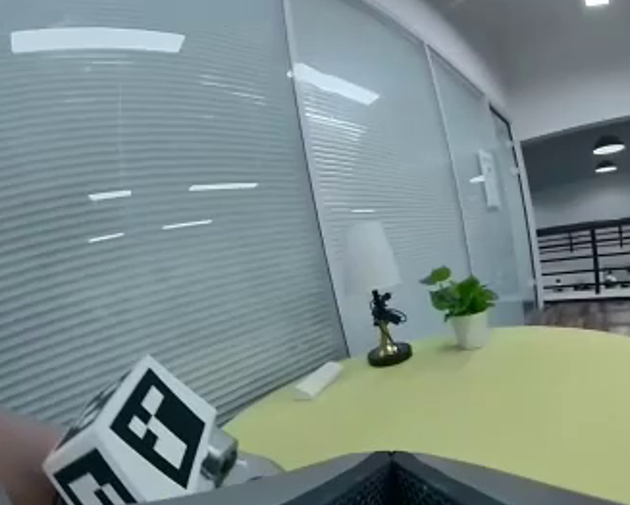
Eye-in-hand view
### Check whether the spot at pixel (343, 53) lies at a greater depth than the spot at pixel (143, 315).
Yes.

### How far off is the spot at pixel (195, 214) from whoever took this picture?
29.5 in.

### Give the 3D distance separating the spot at pixel (183, 318) and the spot at pixel (343, 53).
46.7 in.

